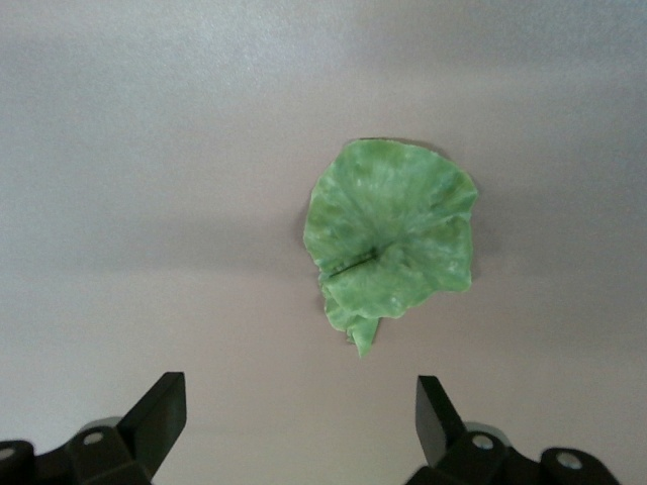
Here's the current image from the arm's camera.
**From the camera, how far is the lettuce at (394,237) in millimetres? No need to be exact.**
237mm

**How far apart, point to point, are the lettuce at (394,237) and the point at (350,245) in millimetres? No need to be exact.**
27mm

**Is the point at (350,245) out past 100mm from the camera? Write 1 for yes and 0 for no.**
1

**Camera distance of the point at (304,456) in millimetres? No need to be exact.**
354mm

**Estimate depth: the point at (560,353). Give it in millimetres. No need to be exact.**
268mm

